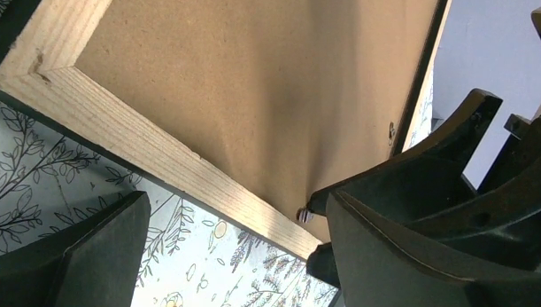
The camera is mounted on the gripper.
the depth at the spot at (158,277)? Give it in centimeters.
16.5
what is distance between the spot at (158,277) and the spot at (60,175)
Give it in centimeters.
6.8
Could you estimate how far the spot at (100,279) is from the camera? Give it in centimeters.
9.6
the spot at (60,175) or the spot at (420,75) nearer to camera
spot at (60,175)
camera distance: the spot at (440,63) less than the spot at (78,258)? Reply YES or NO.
NO
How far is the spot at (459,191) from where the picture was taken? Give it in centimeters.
22.8
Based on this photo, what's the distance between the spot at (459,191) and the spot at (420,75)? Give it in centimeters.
20.6
